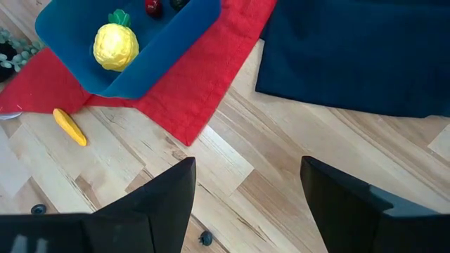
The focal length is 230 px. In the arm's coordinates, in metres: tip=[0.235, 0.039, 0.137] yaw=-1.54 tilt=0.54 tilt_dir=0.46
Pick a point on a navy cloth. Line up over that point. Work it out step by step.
Navy cloth: pixel (352, 48)
Spot straight below the gripper: (272, 160)
Error right in the picture ≈ 0.089 m
Error up in the picture ≈ 0.120 m
Picture right, in the arm's axes = (cos(yaw), sin(yaw)) = (cos(-1.54), sin(-1.54)) = (0.031, -1.000)
Picture up, in the arm's axes = (-sin(yaw), cos(yaw)) = (1.000, 0.031)
Move = error right * picture right + error up * picture up = 0.089 * (0.031, -1.000) + 0.120 * (1.000, 0.031) = (0.123, -0.085) m
Target = tip + move = (0.235, 0.039) + (0.123, -0.085) = (0.358, -0.046) m
Length of the move = sqrt(0.123^2 + (-0.085)^2) = 0.150 m
Lined up already (within 0.02 m)? 0.150 >= 0.02, so no
